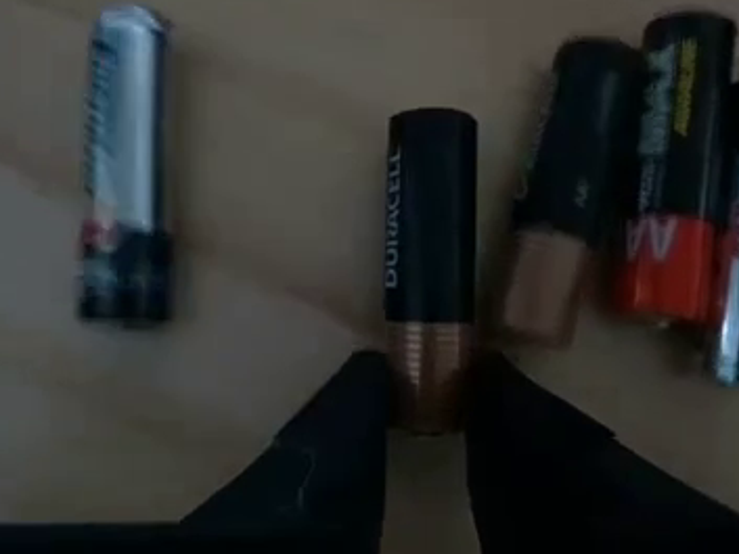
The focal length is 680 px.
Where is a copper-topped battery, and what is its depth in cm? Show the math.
Position in the image: (587, 132)
Edges: (528, 341), (610, 41)
Span in pixels = √((610 - 528)² + (341 - 41)²) = 311 px
True span ≈ 4.9 cm
Depth = focal length · true span / span in pixels = 680 · 4.9 / 311 = 10.7 cm
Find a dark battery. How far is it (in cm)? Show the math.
Position in the image: (666, 272)
Edges: (660, 321), (696, 14)
Span in pixels = √((696 - 660)² + (321 - 14)²) = 309 px
True span ≈ 4.9 cm
Depth = focal length · true span / span in pixels = 680 · 4.9 / 309 = 10.8 cm
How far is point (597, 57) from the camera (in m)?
0.105
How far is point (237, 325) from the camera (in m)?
0.114
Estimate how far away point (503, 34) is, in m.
0.119
